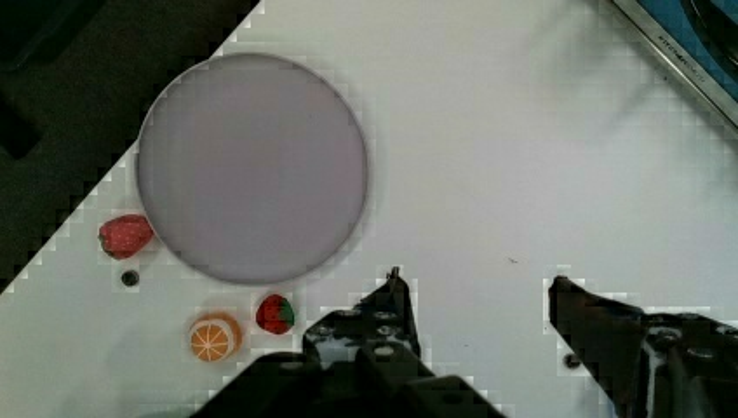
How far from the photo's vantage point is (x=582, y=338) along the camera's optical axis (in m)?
0.16

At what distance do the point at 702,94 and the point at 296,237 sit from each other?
0.46 m

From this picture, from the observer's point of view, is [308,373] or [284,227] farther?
[284,227]

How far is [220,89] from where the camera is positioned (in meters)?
0.53

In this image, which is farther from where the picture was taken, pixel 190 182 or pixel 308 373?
pixel 190 182

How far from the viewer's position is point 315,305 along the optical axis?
0.56 m

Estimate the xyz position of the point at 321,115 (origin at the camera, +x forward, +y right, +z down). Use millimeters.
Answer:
(541, -57, -88)

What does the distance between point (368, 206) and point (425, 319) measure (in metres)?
0.13

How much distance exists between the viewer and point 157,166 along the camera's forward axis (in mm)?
527

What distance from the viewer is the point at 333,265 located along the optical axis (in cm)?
56.0

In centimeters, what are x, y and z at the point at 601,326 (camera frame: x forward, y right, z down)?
(15.0, 6.2, 3.4)

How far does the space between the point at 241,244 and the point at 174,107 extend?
0.487 feet

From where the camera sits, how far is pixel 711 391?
0.308 feet

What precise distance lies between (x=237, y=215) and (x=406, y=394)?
47.3 cm

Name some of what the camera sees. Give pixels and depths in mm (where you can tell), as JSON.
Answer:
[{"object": "white table", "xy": [503, 157]}, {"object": "orange slice", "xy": [214, 338]}, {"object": "round lilac plate", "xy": [251, 164], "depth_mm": 537}]

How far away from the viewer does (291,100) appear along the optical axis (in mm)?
537

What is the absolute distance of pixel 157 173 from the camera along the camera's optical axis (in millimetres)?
527
